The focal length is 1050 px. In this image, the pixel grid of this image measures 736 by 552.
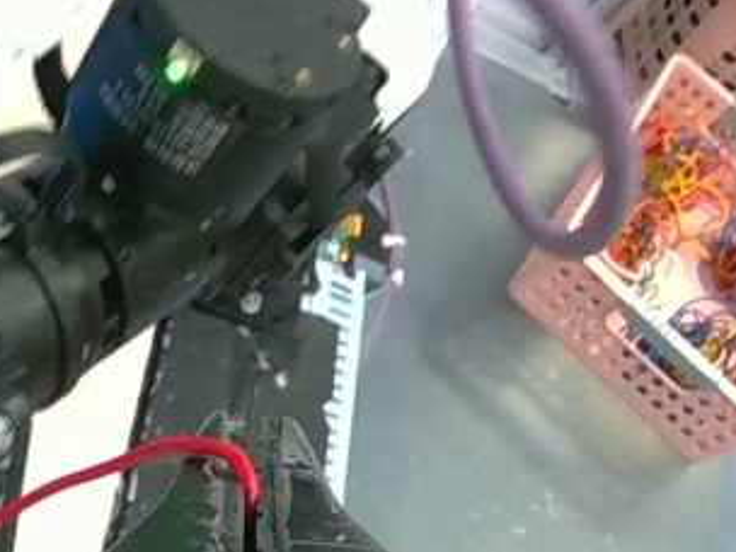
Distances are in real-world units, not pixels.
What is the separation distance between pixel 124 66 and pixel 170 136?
1.8 centimetres

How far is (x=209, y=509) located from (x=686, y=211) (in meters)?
0.834

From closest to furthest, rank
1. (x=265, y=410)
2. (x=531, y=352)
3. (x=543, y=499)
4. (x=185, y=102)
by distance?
1. (x=185, y=102)
2. (x=265, y=410)
3. (x=543, y=499)
4. (x=531, y=352)

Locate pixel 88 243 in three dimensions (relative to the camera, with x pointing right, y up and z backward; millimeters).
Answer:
(-70, 8, -253)

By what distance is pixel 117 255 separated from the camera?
256mm

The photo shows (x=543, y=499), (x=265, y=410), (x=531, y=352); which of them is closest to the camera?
(x=265, y=410)

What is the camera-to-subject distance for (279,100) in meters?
0.222

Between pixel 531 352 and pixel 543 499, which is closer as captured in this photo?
pixel 543 499

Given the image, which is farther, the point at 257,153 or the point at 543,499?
the point at 543,499

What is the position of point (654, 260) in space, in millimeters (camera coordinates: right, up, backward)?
(201, 11, -773)

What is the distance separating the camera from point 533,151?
895mm

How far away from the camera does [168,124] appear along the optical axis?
22.7cm

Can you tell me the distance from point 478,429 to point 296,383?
0.456 feet

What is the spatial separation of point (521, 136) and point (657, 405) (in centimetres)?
25.5

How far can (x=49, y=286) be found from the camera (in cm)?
23.9

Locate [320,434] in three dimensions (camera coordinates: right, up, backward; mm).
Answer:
(-31, -97, -639)

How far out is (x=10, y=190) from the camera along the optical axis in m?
0.246

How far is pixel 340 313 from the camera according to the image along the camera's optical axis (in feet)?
2.278

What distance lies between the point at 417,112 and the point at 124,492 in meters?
0.411

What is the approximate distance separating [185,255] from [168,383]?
13.47 inches

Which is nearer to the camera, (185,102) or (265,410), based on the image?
(185,102)

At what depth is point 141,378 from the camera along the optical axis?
597 mm

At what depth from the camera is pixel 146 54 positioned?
221 mm
